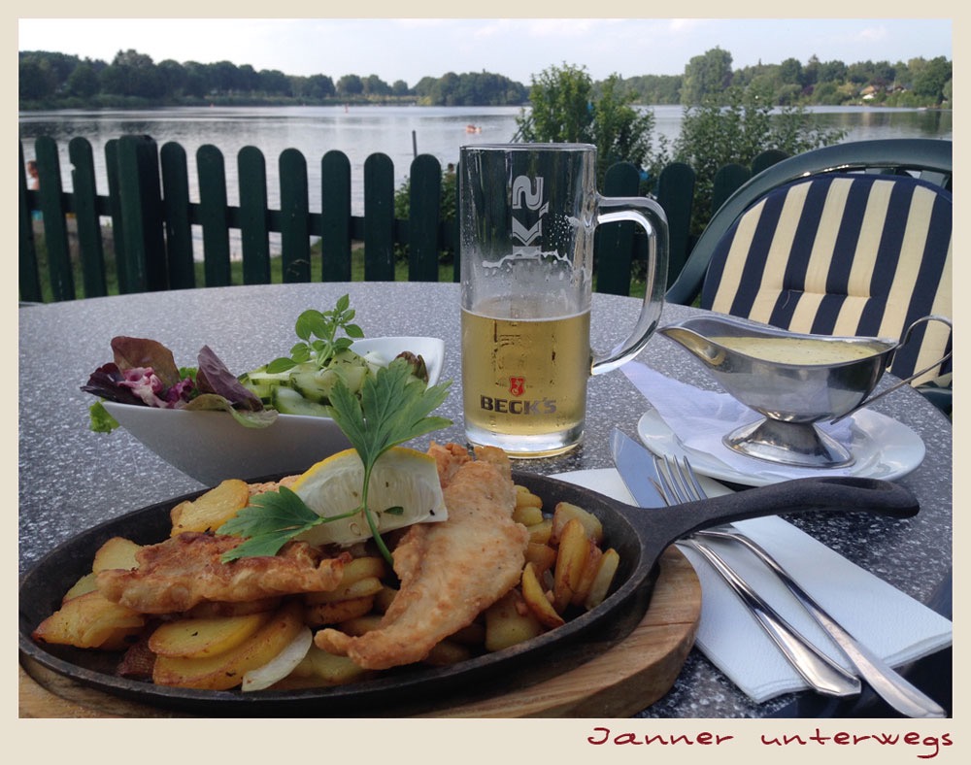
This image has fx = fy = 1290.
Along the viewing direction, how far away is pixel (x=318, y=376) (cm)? 67.2 centimeters
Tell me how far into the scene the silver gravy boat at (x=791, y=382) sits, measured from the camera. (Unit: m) 0.712 meters
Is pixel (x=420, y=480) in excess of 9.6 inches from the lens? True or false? True
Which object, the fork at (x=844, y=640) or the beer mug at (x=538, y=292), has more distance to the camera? The beer mug
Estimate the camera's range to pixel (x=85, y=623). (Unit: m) 0.488 meters
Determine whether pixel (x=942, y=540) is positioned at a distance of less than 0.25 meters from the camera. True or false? False
